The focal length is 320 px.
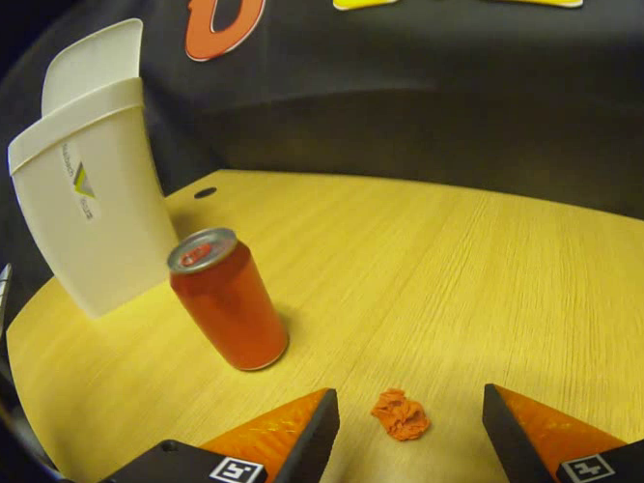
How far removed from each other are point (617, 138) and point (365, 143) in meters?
0.400

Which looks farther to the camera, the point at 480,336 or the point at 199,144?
the point at 199,144

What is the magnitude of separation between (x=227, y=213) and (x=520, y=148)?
1.595 ft

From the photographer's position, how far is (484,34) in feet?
0.897

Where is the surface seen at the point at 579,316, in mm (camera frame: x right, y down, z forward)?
(229, 76, 199)

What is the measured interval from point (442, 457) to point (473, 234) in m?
0.291

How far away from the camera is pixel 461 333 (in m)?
0.225

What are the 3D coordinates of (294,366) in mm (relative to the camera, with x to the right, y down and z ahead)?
(-28, 114, 235)

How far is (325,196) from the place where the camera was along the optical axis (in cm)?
51.0

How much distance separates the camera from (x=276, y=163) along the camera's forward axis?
2.127ft

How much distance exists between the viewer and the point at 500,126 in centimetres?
35.2

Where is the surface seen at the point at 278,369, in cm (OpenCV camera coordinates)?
(-4.2, 11.7, 23.5)

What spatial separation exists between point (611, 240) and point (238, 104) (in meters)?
0.712

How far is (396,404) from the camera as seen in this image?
17.3cm

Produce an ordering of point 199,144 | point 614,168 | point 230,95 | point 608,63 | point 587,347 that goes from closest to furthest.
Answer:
point 587,347 < point 608,63 < point 614,168 < point 230,95 < point 199,144

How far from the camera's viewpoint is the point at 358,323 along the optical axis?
262mm

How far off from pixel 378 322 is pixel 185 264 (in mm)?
168

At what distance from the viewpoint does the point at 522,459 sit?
0.208 ft

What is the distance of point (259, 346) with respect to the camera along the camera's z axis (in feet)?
0.735

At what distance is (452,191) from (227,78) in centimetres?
52.7

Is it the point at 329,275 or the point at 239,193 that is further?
the point at 239,193

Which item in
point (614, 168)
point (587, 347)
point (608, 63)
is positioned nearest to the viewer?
point (587, 347)
